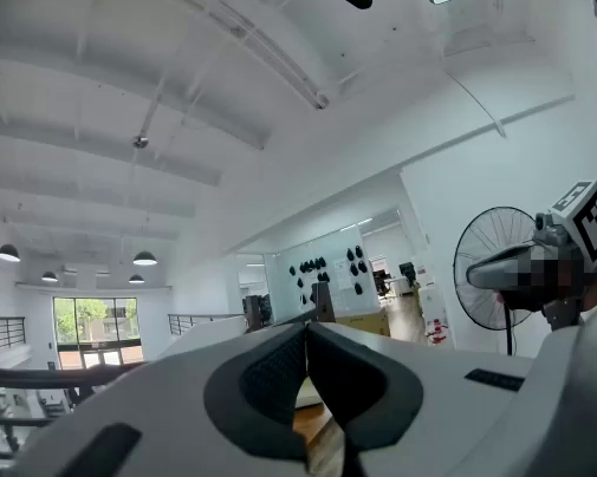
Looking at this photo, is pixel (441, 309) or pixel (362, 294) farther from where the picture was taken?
pixel (362, 294)
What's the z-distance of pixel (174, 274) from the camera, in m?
4.90 metres
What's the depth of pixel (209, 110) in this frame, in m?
1.97 metres
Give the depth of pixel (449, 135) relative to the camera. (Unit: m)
1.14 metres
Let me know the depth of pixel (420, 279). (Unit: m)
2.15 metres
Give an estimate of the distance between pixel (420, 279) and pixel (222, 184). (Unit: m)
3.82 metres
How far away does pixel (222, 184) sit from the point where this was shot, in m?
3.39 metres
